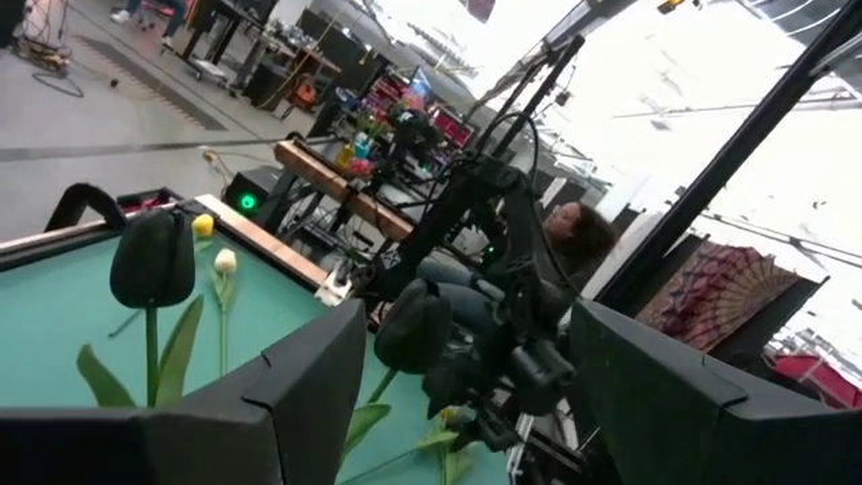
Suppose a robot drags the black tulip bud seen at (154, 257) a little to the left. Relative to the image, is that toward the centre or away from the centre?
away from the centre
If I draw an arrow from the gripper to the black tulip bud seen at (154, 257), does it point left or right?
left
